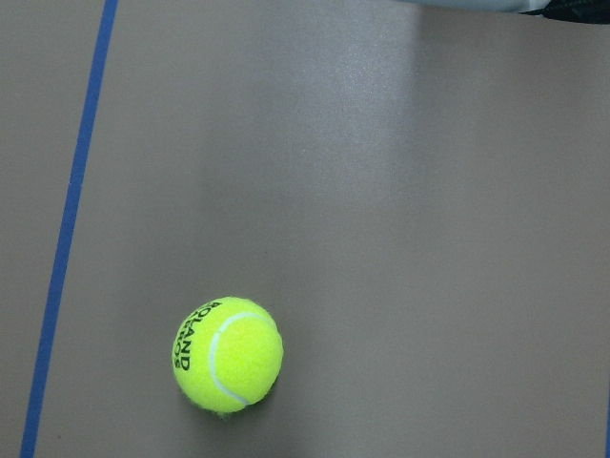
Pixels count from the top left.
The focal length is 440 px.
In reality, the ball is 6.7 cm wide.
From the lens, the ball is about 25.4 cm away.
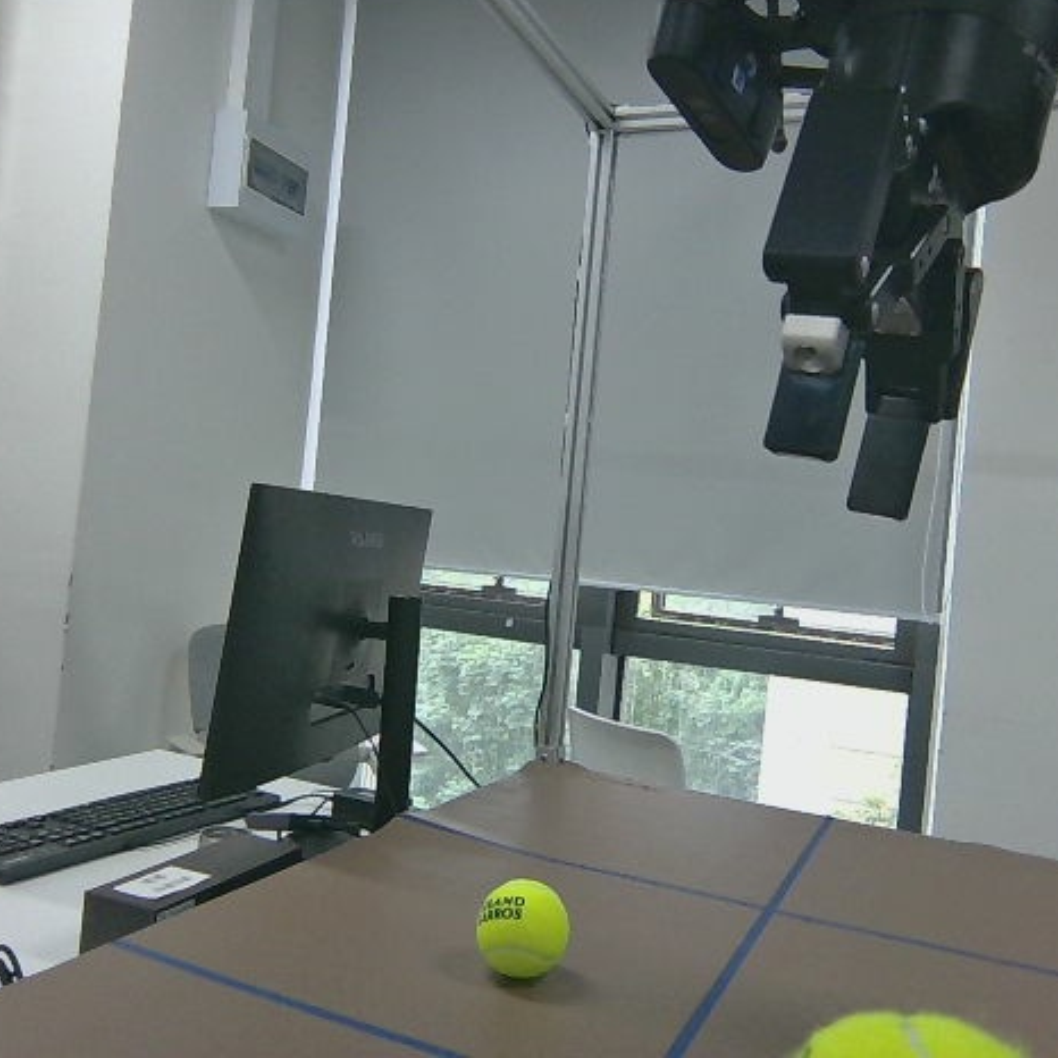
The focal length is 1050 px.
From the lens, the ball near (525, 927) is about 75.4 cm away.
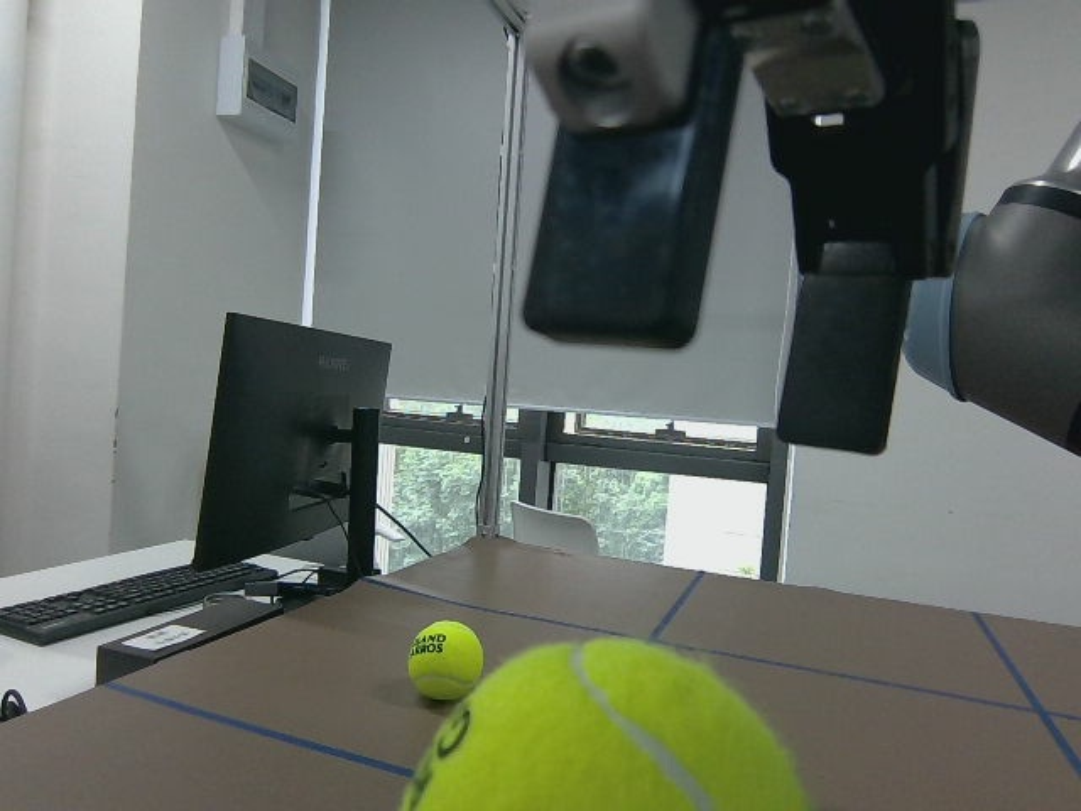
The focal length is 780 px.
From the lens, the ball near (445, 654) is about 68.7 cm away.
